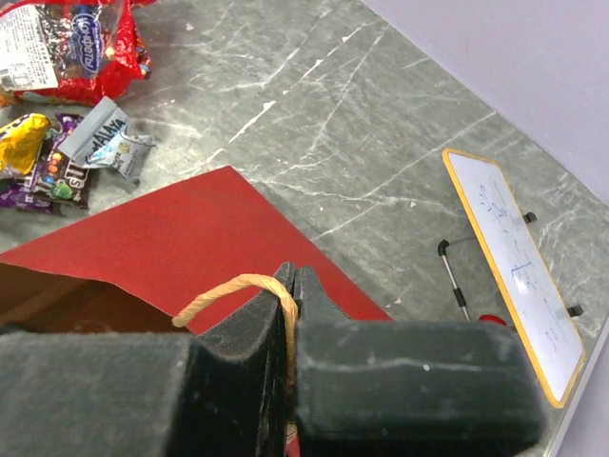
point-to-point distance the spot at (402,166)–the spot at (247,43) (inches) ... 12
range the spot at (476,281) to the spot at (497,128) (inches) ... 11
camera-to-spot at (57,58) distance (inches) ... 18
